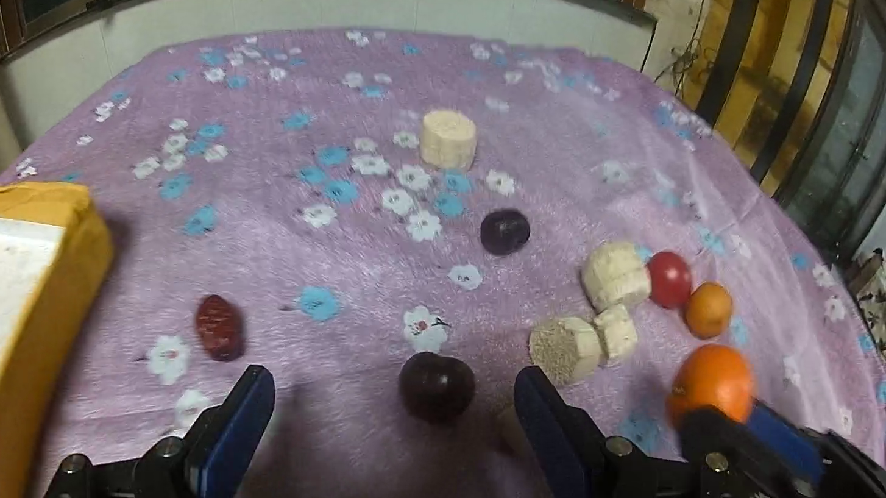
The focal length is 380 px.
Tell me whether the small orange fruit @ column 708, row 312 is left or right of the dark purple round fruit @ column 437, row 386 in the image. right
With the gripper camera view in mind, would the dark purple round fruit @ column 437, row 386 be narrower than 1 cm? no
